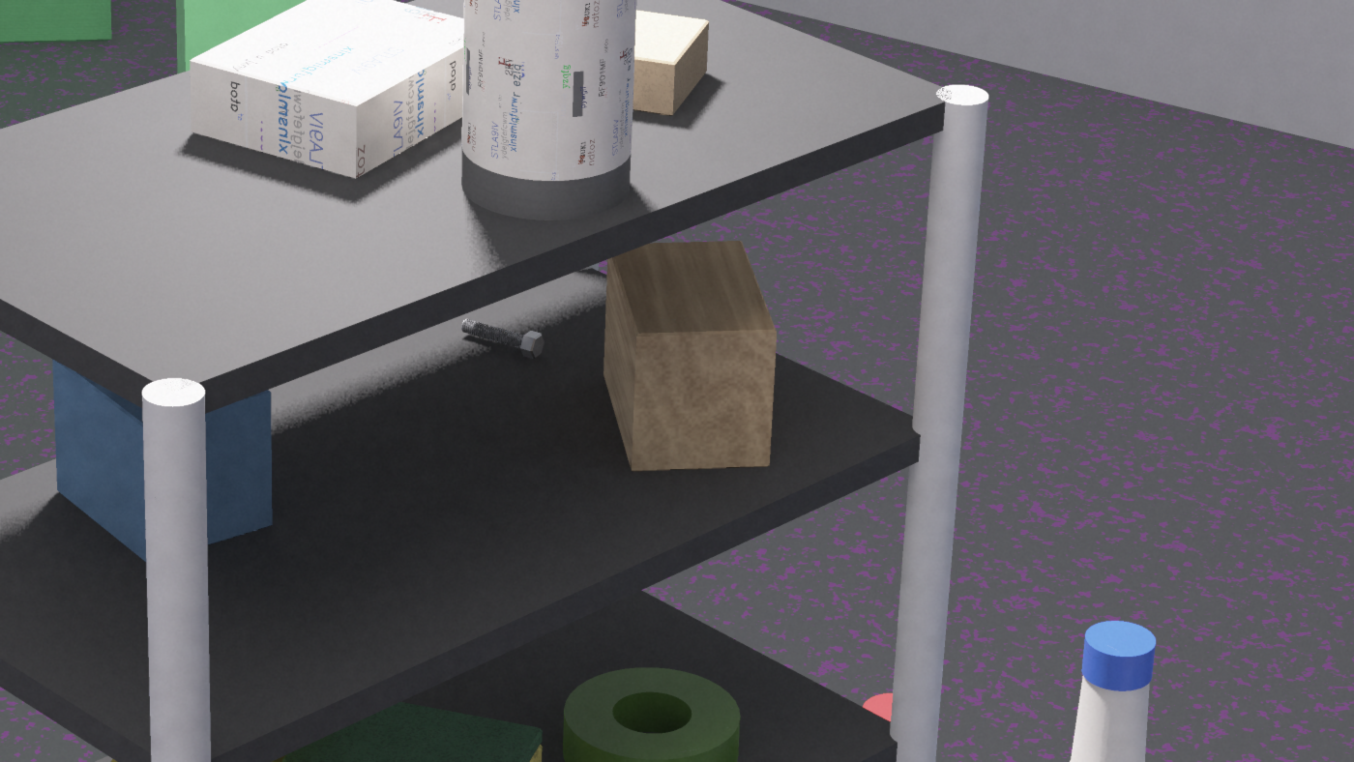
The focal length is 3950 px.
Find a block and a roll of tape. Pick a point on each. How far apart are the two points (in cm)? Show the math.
Block: pixel (690, 357), depth ≈ 149.2 cm
Roll of tape: pixel (650, 706), depth ≈ 160.6 cm
Difference across the image ≈ 14.2 cm
Depth difference = 160.6 - 149.2 = 11.4 cm
Total distance = √(difference across the image² + depth difference²) = √(14.2² + 11.4²) = 18.2 cm
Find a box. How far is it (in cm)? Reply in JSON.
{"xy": [333, 83], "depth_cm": 140.1}
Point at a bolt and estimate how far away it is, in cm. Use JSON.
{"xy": [507, 337], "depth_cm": 159.8}
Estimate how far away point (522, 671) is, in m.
1.65
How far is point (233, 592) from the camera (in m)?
1.42
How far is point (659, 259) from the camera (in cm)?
154.5
